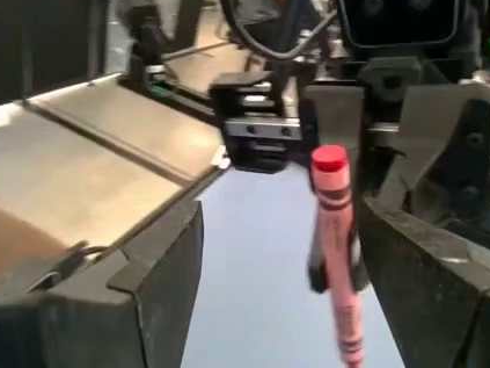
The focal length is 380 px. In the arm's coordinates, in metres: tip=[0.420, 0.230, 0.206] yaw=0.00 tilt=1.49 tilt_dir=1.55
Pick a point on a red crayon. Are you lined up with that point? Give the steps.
Red crayon: pixel (330, 168)
Where the gripper would land if lowered straight down: below the image
Gap right in the image ≈ 0.004 m
Gap up in the image ≈ -0.012 m, ignoring height (the point only appears above the landing spot because of the viewpoint)
Image right, in the arm's axes = (cos(yaw), sin(yaw)) = (cos(0.00), sin(0.00)) = (1.000, 0.000)
Image up, in the arm's axes = (-sin(yaw), cos(yaw)) = (0.000, 1.000)
Move = gap right * image right + gap up * image up = 0.004 * (1.000, 0.000) + (-0.012) * (0.000, 1.000) = (0.004, -0.012) m
New position = tip + move = (0.420, 0.230) + (0.004, -0.012) = (0.424, 0.218) m
Distance to move = sqrt(0.004^2 + (-0.012)^2) = 0.013 m
Lined up (within 0.02 m)? 0.013 < 0.02, so yes
